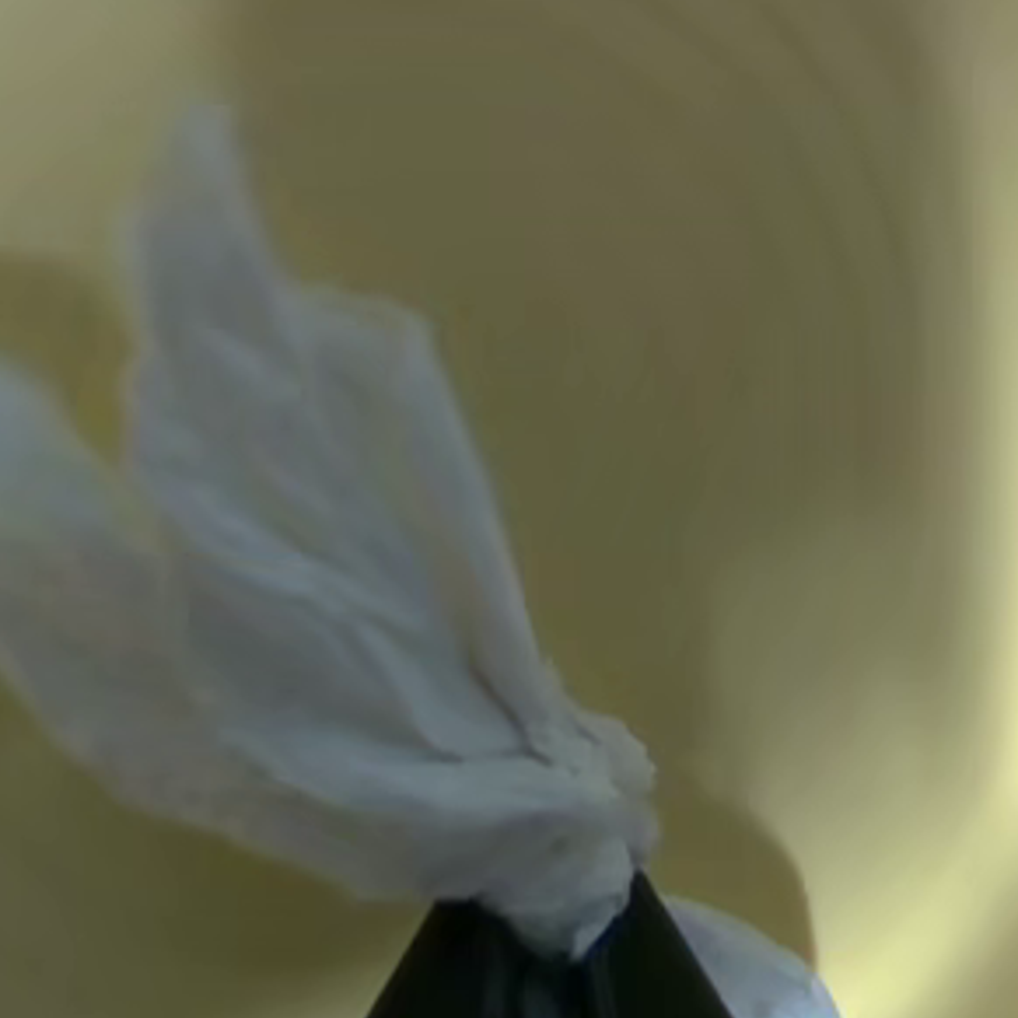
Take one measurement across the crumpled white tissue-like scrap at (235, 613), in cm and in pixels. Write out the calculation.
Actual size ≈ 4.1 cm
Opposite edges: (50, 729), (478, 463)
Apparent size = √((478 − 50)² + (729 − 463)²) = 504 px
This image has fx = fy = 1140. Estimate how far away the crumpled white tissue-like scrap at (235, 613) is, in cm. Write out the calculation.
Distance from the camera = focal length × actual size / apparent size = 1140 × 4.1 / 504 = 9.3 cm
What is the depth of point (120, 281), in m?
0.087
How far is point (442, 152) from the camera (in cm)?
9.6
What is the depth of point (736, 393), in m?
0.111
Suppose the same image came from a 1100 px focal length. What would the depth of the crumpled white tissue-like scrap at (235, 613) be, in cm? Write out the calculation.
Distance from the camera = focal length × actual size / apparent size = 1100 × 4.1 / 504 = 8.9 cm
